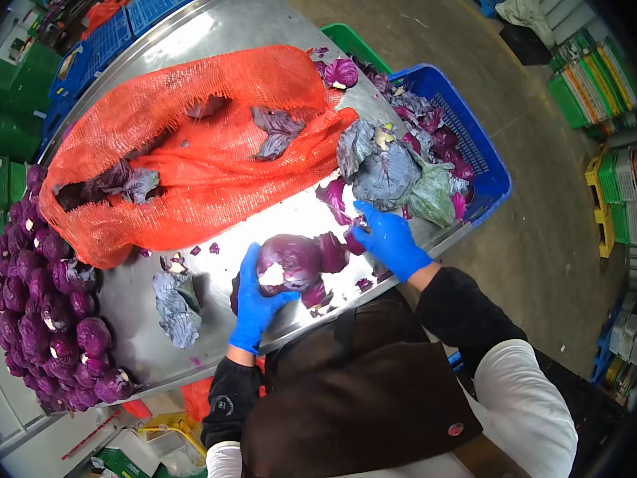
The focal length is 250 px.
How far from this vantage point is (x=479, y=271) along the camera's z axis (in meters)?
1.35

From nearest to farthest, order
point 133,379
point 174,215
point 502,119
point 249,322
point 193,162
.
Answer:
point 249,322 → point 174,215 → point 193,162 → point 133,379 → point 502,119

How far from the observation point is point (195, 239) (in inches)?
19.13

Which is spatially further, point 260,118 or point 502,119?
point 502,119

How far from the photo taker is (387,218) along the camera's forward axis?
39.8 cm

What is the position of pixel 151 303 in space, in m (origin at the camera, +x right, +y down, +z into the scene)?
(-0.459, 0.179, 0.544)

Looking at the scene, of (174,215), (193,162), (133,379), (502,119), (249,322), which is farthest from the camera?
(502,119)

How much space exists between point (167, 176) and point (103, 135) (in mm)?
210

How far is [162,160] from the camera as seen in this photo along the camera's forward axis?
0.49 metres

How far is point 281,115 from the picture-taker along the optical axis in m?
0.52

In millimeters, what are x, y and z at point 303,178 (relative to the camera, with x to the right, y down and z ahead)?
(-29, -123, 484)

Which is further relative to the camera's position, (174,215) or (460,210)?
(460,210)

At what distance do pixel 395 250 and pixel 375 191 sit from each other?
0.502 feet

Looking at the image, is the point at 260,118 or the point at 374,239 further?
the point at 260,118

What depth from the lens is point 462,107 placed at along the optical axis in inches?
30.86

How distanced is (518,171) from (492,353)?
206.7 cm

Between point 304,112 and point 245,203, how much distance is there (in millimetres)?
252

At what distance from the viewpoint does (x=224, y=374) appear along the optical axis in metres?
0.35

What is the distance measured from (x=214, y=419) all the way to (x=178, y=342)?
25.6 cm

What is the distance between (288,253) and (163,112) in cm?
40.6

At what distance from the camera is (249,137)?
0.52 meters

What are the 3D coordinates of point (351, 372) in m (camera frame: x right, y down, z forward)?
(0.042, 0.162, 0.264)

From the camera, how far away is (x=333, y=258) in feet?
1.62
